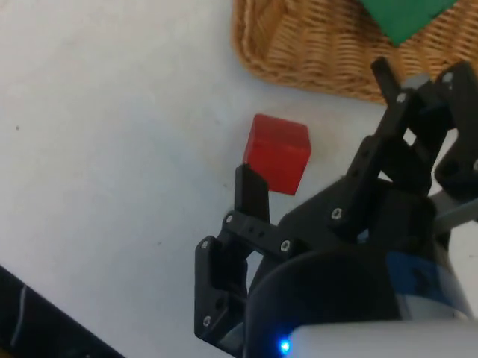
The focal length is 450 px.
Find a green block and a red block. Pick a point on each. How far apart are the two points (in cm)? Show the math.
Green block: at (400, 19), depth ≈ 29.5 cm
Red block: at (278, 149), depth ≈ 37.2 cm
Difference across the image ≈ 10.6 cm
Depth difference = 37.2 - 29.5 = 7.7 cm
Total distance = sqrt(difference across the image^2 + depth difference^2) = sqrt(10.6^2 + 7.7^2) = 13.1 cm
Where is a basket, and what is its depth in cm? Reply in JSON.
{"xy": [312, 45], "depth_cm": 34.7}
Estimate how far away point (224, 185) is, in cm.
45.6
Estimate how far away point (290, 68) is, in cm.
33.2
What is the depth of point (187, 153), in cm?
43.6
